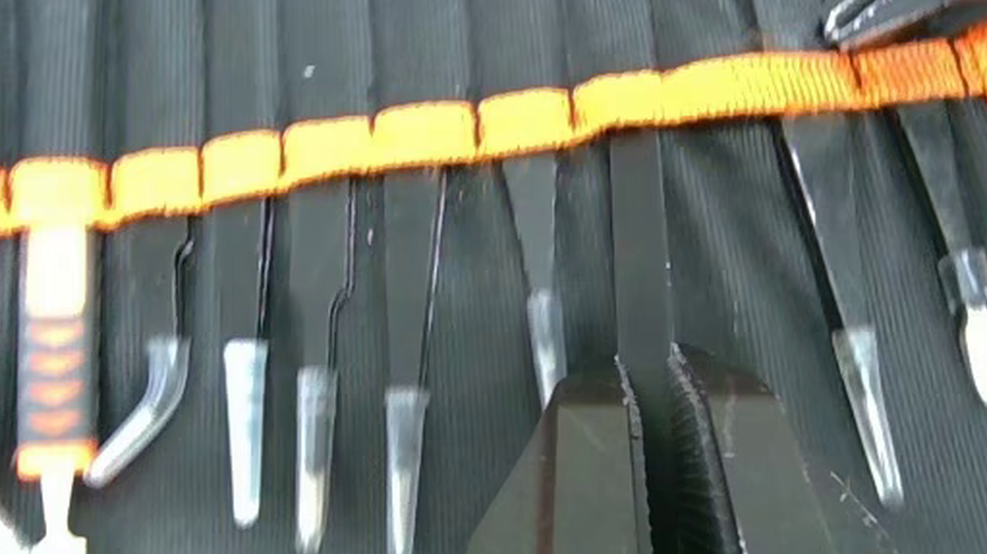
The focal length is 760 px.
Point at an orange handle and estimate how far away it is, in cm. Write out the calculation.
Position in the image: (56, 388)
Edges: (56, 226), (56, 466)
Size in pixels = 466 - 226 = 240 px
Physical size: about 3.7 cm
Depth = focal length * physical size / size in pixels = 760 * 3.7 / 240 = 11.7 cm
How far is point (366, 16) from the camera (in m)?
0.13
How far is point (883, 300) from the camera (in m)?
0.11
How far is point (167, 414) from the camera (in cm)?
11.6
